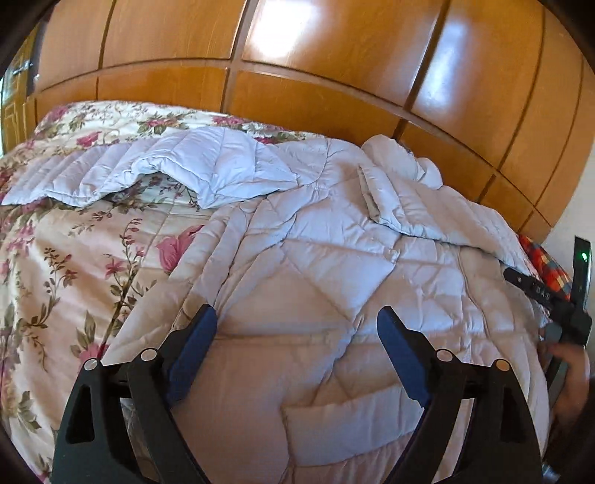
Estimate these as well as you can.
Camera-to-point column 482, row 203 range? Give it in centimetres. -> 57.4 cm
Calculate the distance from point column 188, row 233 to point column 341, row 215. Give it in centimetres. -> 13.8 cm
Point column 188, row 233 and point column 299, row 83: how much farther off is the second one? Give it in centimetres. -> 21.0 cm
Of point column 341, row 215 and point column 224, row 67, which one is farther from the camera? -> point column 224, row 67
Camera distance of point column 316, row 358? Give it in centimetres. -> 10.1 cm
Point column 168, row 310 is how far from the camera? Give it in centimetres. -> 10.1 cm
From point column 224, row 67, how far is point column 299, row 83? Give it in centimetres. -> 16.3 cm
